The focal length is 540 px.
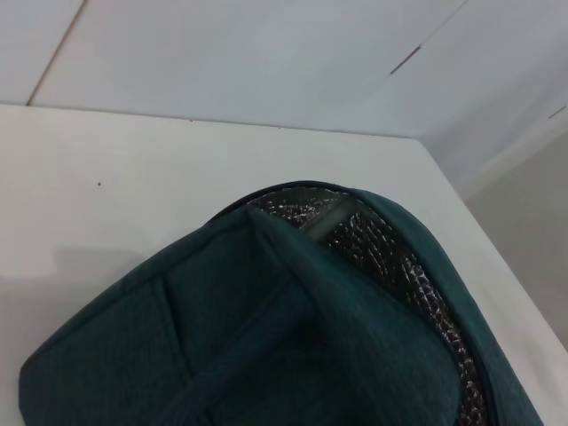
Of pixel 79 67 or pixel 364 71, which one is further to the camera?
pixel 364 71

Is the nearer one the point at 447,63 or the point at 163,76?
the point at 163,76

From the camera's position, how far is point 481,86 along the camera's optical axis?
2.628 ft

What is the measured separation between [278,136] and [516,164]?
1.17 meters

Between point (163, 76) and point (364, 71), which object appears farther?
point (364, 71)

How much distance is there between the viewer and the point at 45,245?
1.099 ft

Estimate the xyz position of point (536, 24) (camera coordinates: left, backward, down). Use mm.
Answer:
(-326, -689, -242)

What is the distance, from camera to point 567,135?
4.968ft

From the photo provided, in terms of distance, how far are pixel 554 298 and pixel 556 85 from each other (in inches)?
30.52

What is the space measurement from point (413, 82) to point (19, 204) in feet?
1.61

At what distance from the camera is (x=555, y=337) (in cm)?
79.3

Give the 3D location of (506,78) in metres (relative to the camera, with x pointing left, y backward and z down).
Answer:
(-0.344, -0.825, -0.207)

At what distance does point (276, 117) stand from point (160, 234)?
0.761 feet

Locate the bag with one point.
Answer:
(267, 337)

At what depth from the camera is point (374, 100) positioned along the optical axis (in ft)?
2.17

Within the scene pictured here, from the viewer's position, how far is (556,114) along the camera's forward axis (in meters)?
1.21

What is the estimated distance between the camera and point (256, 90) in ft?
1.68

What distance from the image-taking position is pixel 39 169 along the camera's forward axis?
0.36 metres
